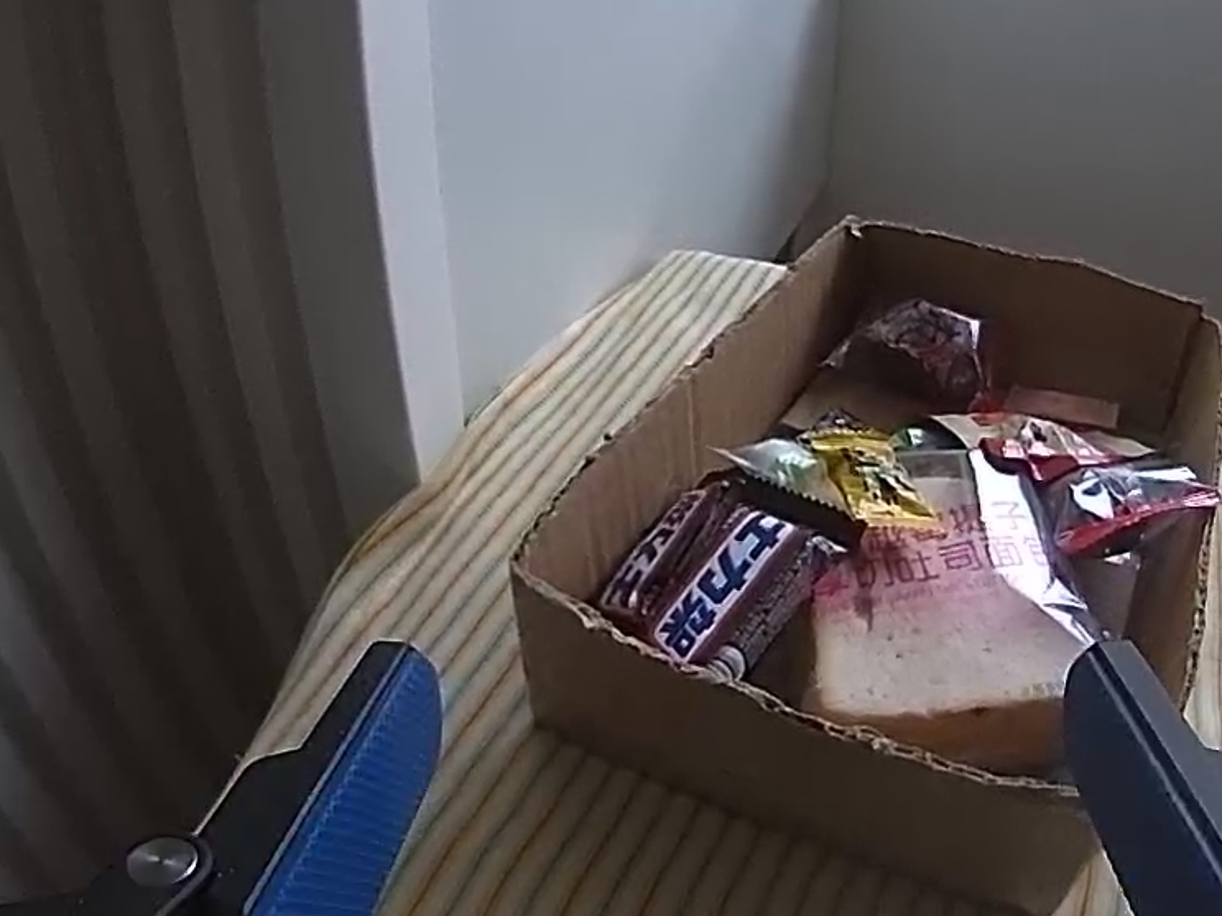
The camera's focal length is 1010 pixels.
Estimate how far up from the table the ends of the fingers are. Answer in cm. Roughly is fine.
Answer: I'd estimate 14 centimetres.
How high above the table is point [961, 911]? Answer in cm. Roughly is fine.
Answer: Its height is 0 centimetres.
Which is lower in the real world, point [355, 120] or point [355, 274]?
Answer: It's point [355, 274].
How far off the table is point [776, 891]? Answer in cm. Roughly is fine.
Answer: It's 0 centimetres up.
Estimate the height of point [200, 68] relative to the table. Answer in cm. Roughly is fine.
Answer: Its height is 16 centimetres.
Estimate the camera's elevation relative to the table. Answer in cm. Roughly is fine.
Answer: It's 24 centimetres up.
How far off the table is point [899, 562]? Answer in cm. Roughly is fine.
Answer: Its height is 4 centimetres.
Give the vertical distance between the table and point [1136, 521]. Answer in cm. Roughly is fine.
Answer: It's 6 centimetres up.
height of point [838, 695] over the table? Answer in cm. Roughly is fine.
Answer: It's 4 centimetres up.
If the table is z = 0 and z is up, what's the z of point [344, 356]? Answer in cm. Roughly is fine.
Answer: It's 6 centimetres up.
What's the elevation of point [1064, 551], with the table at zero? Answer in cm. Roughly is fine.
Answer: It's 5 centimetres up.
